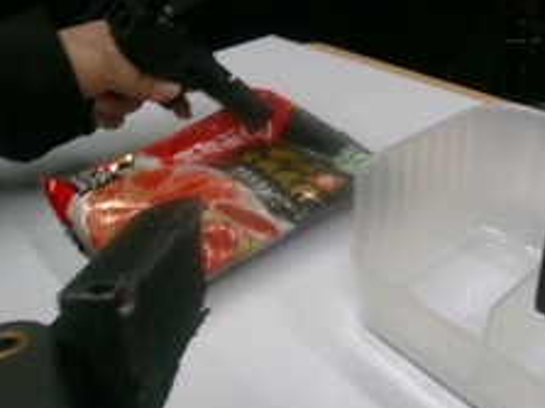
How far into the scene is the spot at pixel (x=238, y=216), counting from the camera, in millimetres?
Approximately 333 mm
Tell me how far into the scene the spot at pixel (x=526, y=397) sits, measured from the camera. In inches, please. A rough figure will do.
Approximately 8 in
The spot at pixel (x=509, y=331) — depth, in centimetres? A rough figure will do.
Approximately 24 cm
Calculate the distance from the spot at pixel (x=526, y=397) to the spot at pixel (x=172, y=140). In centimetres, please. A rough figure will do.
Approximately 30 cm
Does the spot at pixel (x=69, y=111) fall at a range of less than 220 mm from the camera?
No
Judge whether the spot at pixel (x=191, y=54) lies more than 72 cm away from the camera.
No
